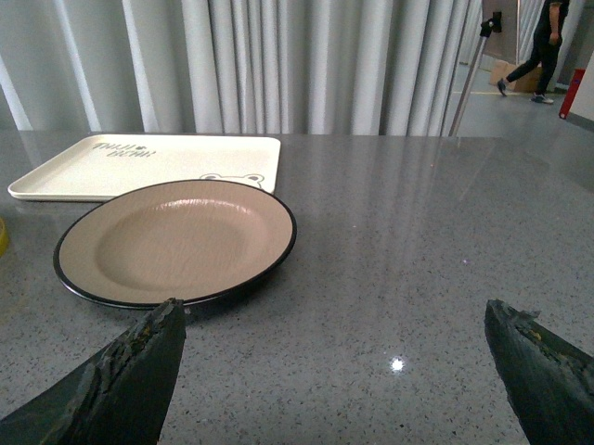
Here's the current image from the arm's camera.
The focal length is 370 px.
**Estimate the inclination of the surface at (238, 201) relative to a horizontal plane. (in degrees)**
36°.

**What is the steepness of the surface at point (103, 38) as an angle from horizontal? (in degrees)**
87°.

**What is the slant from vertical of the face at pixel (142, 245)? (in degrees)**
88°.

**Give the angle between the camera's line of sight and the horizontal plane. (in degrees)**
30°.

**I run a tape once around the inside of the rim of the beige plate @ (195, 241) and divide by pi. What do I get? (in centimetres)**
21 centimetres.

